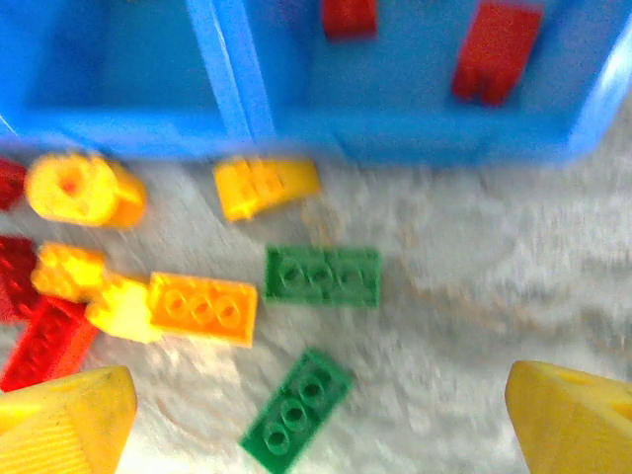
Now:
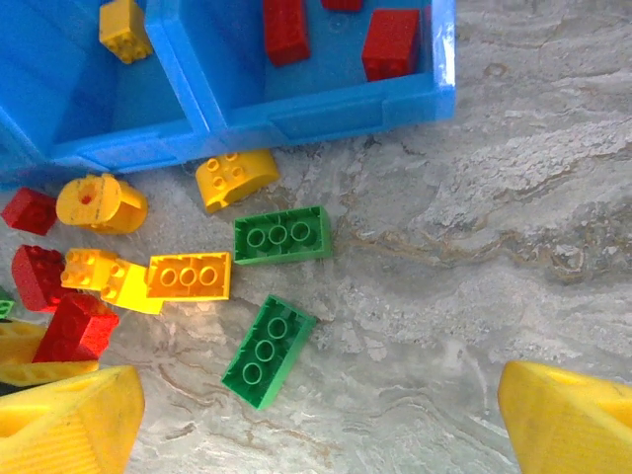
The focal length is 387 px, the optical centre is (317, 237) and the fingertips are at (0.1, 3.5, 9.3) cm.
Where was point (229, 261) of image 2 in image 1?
[255, 299]
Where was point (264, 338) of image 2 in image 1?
[294, 401]
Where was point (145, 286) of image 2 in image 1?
[146, 311]
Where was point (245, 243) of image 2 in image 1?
[276, 277]
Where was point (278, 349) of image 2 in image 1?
[310, 418]
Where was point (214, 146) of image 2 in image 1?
[248, 148]
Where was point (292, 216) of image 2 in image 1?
[340, 255]
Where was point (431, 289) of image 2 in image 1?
[492, 362]
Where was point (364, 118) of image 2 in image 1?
[453, 151]
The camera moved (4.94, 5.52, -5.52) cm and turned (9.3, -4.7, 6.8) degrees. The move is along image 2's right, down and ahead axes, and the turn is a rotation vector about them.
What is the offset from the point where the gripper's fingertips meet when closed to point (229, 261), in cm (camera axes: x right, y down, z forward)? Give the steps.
In image 1: (255, 299)
Lens distortion: small
Corrected for the turn = (255, 299) rotated by (-9.3, 4.7, -6.8) degrees = (297, 370)
Parallax in y = 370 - 261 = 109 px
Pixels from centre = 370 - 237 = 133 px
Depth = (focal length · move down - pixels from centre · move ahead) / parallax = (387 · 5.52 - 133 · (-5.52)) / 109 = (2136.24 - (-734.16)) / 109 = 2870.4 / 109 = 26.3 cm
Right of the camera = (x - centre x) · depth / focal length = (229 - 317) · 26.3 / 387 = -6.0 cm
Down from the camera = (y - centre y) · depth / focal length = (261 - 237) · 26.3 / 387 = 1.6 cm
Offset = (right, down, depth) - fingertips = (-6.0, 1.6, 26.3) - (0.1, 3.5, 9.3) = (-6.1, -1.9, 17.0) cm
If I closed now, would that point be between the fingertips? no
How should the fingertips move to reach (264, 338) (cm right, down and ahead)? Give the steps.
In image 1: (294, 401)
Lens distortion: small
Corrected for the turn = (294, 401) rotated by (-9.3, 4.7, -6.8) degrees = (350, 481)
Parallax in y = 481 - 338 = 143 px
Pixels from centre = 481 - 237 = 244 px
Depth = (focal length · move down - pixels from centre · move ahead) / parallax = (387 · 5.52 - 244 · (-5.52)) / 143 = (2136.24 - (-1346.88)) / 143 = 3483.12 / 143 = 24.4 cm
Right of the camera = (x - centre x) · depth / focal length = (264 - 317) · 24.4 / 387 = -3.3 cm
Down from the camera = (y - centre y) · depth / focal length = (338 - 237) · 24.4 / 387 = 6.4 cm
Offset = (right, down, depth) - fingertips = (-3.3, 6.4, 24.4) - (0.1, 3.5, 9.3) = (-3.4, 2.9, 15.1) cm
If I closed now, would that point be between the fingertips? no
